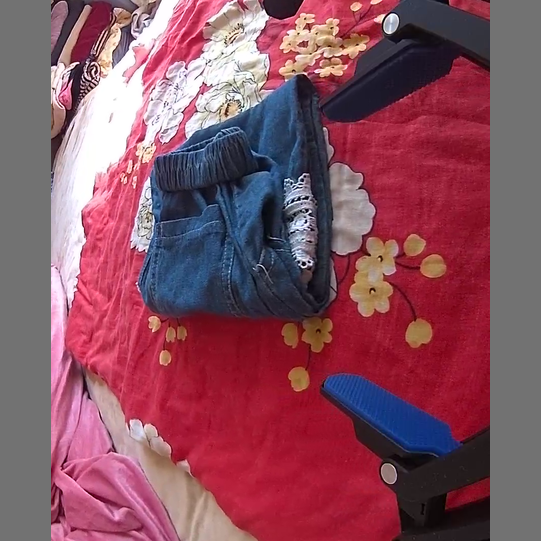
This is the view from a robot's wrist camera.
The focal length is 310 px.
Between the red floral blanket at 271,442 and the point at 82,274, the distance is 57 centimetres.
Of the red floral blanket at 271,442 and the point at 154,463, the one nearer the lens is the red floral blanket at 271,442.
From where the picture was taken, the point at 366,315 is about 19 centimetres away.
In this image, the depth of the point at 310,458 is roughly 19 centimetres.
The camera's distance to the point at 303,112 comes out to 22 centimetres.
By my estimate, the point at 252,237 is 18 centimetres from the camera.
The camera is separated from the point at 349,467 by 18 centimetres.
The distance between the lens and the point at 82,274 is 60 centimetres.
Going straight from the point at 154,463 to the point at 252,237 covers 36 centimetres.
